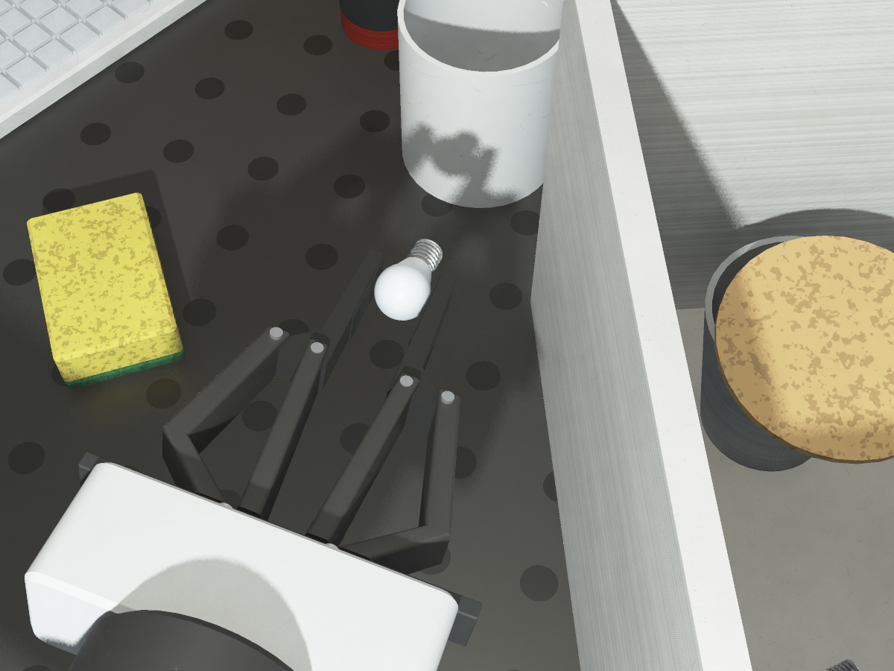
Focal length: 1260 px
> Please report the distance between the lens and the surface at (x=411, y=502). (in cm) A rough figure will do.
59
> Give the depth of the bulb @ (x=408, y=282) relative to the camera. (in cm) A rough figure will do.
46
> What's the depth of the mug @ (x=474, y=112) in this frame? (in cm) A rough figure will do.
62
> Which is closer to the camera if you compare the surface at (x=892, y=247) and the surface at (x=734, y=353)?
surface at (x=734, y=353)
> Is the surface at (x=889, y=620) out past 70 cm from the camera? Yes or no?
no
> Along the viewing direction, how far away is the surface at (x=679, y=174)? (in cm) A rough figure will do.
55
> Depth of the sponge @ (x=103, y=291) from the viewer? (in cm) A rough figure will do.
62
